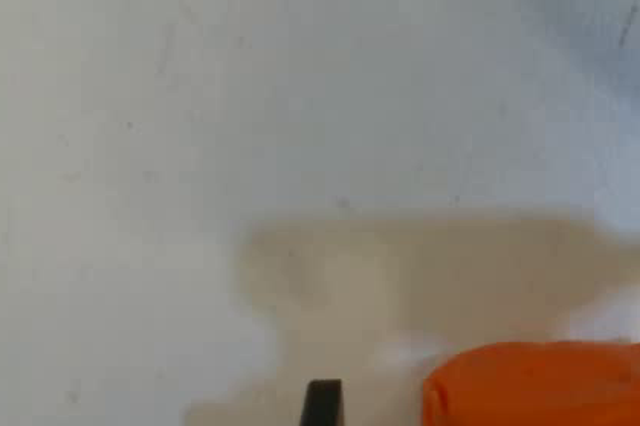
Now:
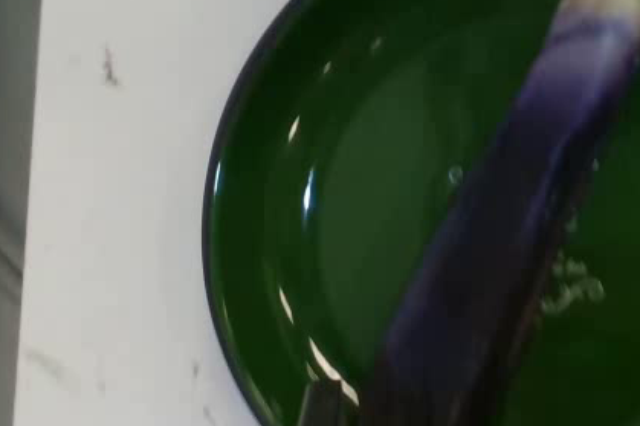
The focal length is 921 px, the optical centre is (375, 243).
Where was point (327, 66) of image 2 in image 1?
out of view
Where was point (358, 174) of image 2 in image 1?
out of view
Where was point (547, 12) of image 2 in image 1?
out of view
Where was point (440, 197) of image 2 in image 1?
out of view
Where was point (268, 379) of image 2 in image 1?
out of view
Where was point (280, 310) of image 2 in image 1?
out of view
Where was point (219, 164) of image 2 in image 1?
out of view
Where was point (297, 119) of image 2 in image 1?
out of view
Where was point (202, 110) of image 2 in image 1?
out of view
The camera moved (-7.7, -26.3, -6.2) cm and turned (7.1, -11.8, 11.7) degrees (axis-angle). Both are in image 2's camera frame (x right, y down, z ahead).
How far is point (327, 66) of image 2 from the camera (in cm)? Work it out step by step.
Same point in image 1: out of view, so can't triangulate
Estimated depth: about 35.5 cm
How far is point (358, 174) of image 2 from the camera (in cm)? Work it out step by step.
Same point in image 1: out of view, so can't triangulate
Estimated depth: about 35.5 cm
